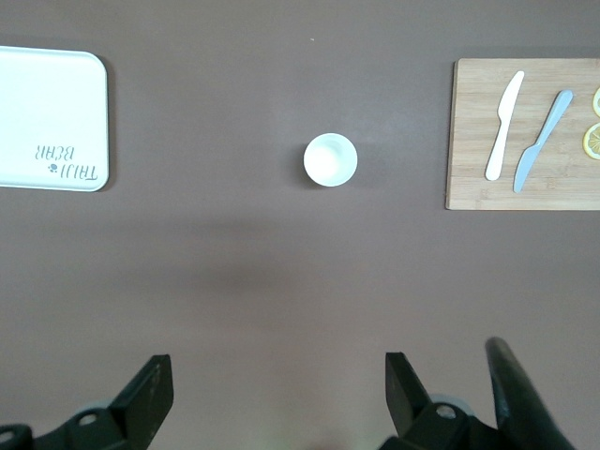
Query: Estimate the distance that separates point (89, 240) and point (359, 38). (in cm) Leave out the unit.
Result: 56.4
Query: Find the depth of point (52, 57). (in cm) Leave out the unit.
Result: 57.6
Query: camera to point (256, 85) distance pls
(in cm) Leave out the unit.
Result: 58.5
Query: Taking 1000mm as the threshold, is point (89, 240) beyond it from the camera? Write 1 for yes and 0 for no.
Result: 0
